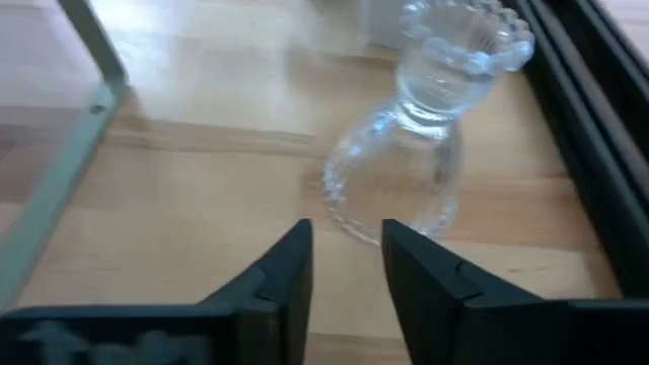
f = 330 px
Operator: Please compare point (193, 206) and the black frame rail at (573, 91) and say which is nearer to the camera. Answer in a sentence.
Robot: That would be point (193, 206).
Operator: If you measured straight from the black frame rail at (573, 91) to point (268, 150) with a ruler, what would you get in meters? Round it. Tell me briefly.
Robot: approx 0.19 meters
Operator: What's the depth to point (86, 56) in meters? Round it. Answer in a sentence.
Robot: Point (86, 56) sits about 0.21 meters away.
